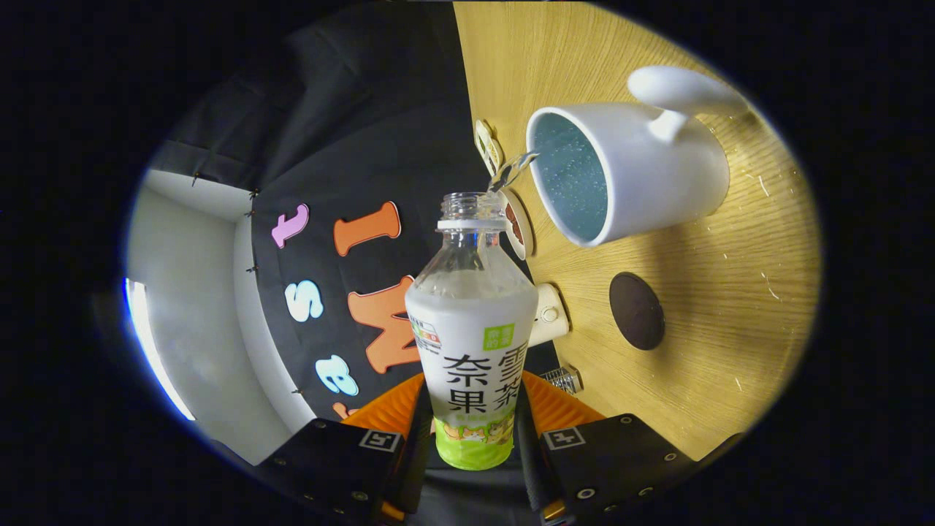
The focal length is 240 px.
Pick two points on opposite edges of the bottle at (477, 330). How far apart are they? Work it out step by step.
Physical size ≈ 4.9 cm
Edge pixels: (410, 319), (528, 340)
Size in pixels = √((528 − 410)² + (340 − 319)²) = 120 px
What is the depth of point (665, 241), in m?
0.14
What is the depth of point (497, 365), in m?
0.09
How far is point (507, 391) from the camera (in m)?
0.10
